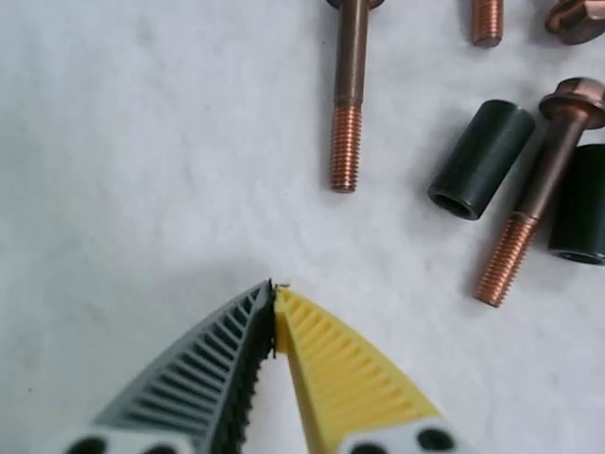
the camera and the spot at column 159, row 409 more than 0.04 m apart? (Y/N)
Y.
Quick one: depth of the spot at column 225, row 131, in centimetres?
~15.0 cm.
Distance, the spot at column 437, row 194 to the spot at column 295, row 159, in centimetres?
~4.9 cm.
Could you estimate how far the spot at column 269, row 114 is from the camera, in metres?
~0.150 m.
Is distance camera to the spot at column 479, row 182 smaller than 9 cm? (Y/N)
N.
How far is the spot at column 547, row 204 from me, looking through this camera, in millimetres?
~132 mm.
